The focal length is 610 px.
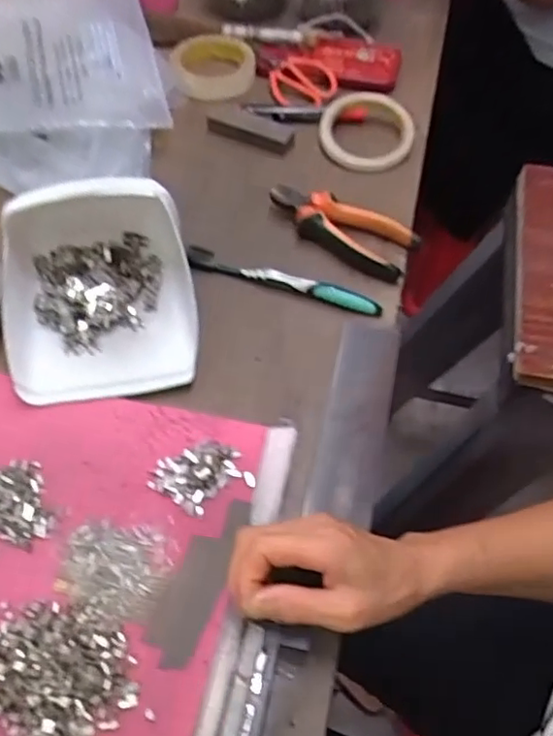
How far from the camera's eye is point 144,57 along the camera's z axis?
28.28 inches

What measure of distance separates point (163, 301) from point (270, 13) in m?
0.529

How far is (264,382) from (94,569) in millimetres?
200

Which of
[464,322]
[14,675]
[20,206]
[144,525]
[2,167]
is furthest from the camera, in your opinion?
[464,322]

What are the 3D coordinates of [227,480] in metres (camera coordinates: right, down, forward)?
(-0.036, 0.084, 0.444)

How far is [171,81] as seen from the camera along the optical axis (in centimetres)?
72.9

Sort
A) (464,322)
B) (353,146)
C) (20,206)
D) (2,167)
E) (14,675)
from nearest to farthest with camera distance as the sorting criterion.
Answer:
(14,675) → (20,206) → (2,167) → (353,146) → (464,322)

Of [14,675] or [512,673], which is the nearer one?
[14,675]

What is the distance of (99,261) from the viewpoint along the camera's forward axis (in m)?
0.557

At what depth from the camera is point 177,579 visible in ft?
1.324

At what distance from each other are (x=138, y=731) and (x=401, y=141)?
2.008 feet

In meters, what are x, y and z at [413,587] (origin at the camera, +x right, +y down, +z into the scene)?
(0.084, 0.135, 0.370)

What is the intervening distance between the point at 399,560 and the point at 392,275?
0.286 m

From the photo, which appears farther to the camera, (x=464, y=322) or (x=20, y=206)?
(x=464, y=322)

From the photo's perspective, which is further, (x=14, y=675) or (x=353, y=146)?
(x=353, y=146)

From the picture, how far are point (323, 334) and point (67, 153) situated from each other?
0.341m

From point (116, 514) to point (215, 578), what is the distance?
0.086 metres

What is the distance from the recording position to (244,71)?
0.746m

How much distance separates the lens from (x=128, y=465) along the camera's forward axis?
45.0 centimetres

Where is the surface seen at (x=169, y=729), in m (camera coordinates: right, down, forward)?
(-0.065, 0.221, 0.352)

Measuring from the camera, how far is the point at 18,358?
48.8cm

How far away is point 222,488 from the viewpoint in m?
0.442

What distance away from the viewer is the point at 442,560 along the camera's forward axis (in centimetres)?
38.4
